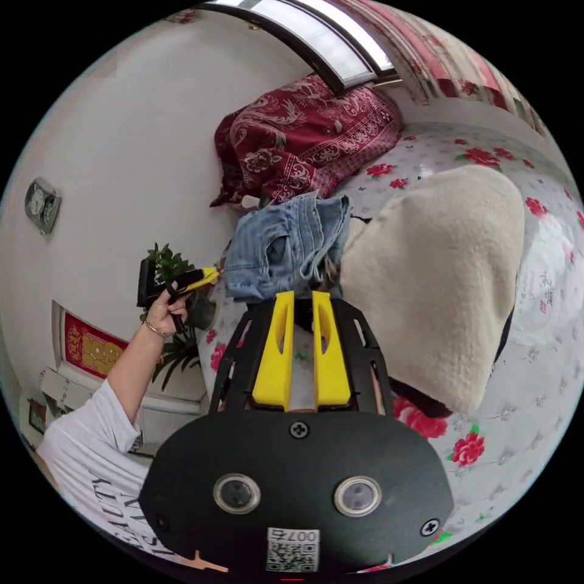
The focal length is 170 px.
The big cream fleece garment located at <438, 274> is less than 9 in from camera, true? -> Yes
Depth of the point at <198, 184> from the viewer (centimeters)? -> Depth: 70.3 cm.
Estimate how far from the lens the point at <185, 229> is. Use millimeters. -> 783 mm, roughly.
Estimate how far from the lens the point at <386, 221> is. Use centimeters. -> The camera is 20.3 cm from the point at <386, 221>.
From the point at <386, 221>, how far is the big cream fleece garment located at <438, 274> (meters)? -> My estimate is 0.119 m.
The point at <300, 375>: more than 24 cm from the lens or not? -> Yes
